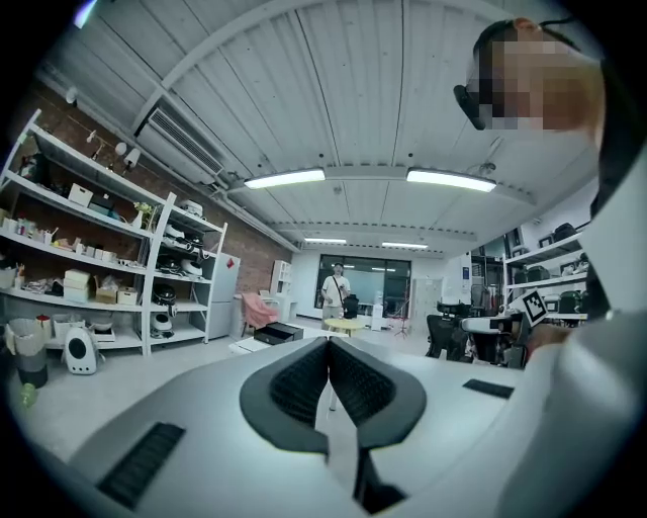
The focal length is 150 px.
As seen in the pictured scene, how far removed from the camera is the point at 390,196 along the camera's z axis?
2.566 meters

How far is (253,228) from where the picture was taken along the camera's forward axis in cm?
396.5

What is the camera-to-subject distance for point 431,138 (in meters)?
1.263

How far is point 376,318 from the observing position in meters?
4.858

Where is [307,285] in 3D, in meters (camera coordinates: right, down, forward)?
(-0.711, 0.944, 5.834)

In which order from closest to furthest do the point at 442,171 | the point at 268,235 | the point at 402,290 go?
1. the point at 442,171
2. the point at 268,235
3. the point at 402,290

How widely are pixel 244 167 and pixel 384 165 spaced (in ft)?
7.445

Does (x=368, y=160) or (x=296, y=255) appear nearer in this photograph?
(x=368, y=160)

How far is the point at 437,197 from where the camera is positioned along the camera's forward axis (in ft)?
7.436

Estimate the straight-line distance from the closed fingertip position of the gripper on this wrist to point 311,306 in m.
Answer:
5.815

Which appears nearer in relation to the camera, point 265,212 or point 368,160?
point 368,160

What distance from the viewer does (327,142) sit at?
1656mm

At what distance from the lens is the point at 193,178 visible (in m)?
1.908

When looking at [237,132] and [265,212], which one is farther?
[265,212]

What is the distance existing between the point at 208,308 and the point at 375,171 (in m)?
3.257

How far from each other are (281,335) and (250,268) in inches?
137.66

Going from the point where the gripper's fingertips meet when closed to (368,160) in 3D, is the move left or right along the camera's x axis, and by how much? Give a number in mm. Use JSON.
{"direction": "right", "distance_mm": 579}

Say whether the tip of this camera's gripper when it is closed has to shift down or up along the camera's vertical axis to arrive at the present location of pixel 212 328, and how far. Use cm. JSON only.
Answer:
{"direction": "down", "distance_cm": 111.2}

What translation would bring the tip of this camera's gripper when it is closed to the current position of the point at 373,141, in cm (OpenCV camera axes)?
(56.8, -152.2, 142.3)

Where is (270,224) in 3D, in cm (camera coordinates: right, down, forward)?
(-176.2, -118.4, 459.1)

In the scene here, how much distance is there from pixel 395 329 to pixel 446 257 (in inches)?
128.77

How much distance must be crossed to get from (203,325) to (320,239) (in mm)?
3483

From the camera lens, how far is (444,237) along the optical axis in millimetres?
3338

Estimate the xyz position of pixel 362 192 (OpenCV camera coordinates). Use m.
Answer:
(0.661, -1.259, 2.611)

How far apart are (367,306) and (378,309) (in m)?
0.525

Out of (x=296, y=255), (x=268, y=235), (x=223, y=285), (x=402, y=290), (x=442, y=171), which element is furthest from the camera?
(x=296, y=255)

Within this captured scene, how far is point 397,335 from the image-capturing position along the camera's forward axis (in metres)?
4.225
